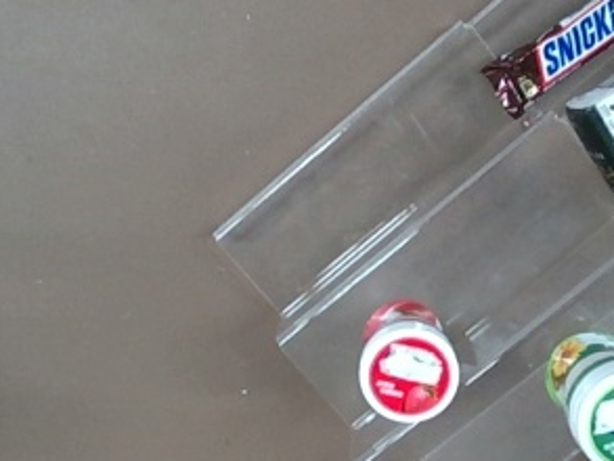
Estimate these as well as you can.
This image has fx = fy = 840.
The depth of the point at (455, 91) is 22.5 inches.
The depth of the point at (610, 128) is 16.6 inches.
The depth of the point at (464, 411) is 23.0 inches.
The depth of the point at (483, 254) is 23.1 inches.
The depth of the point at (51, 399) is 24.4 inches.
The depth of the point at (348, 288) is 22.6 inches.
